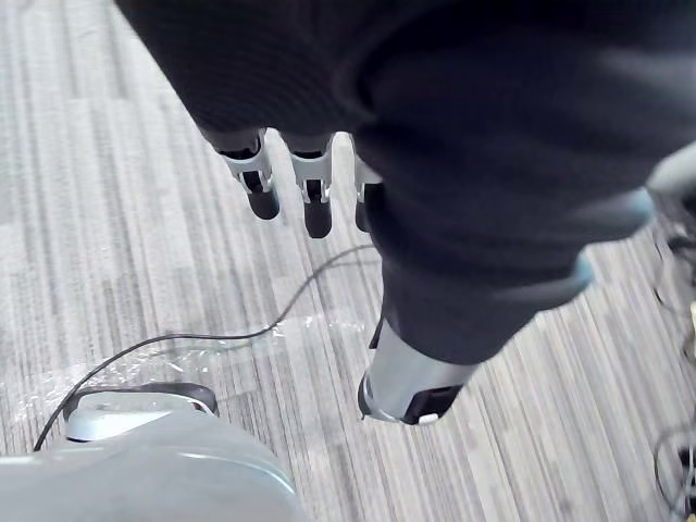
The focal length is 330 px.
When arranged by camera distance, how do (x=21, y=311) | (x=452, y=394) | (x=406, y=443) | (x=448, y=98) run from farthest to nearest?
(x=406, y=443), (x=21, y=311), (x=452, y=394), (x=448, y=98)

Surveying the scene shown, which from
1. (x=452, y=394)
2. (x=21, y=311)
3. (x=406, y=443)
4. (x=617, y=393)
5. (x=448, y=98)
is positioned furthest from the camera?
(x=617, y=393)

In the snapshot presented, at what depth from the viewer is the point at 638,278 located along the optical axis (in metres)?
1.19

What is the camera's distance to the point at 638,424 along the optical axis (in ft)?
3.36

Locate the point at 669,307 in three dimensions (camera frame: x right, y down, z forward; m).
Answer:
(1.164, 0.130, 1.209)

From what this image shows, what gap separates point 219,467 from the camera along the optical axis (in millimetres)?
184

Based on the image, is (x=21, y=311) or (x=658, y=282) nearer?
(x=21, y=311)

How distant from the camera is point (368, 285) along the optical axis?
0.78 m

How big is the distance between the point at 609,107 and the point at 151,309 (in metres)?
0.72

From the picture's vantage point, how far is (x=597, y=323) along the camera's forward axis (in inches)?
41.81

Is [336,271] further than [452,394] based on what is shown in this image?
Yes

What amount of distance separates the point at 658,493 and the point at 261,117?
1478mm

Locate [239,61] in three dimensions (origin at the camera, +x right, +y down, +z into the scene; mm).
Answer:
(-22, -40, 61)

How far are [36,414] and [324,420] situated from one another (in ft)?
1.64

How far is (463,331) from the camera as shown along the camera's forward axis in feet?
0.26

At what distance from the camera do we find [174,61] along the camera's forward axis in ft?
0.21

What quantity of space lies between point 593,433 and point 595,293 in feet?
1.44

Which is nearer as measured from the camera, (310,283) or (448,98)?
(448,98)

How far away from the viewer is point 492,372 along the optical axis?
0.88 m

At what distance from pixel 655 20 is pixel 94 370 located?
2.419 feet

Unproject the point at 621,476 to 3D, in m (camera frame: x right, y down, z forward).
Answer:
(0.775, 0.601, 0.948)

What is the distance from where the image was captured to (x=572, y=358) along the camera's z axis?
3.258 ft

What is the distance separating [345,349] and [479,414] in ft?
1.33
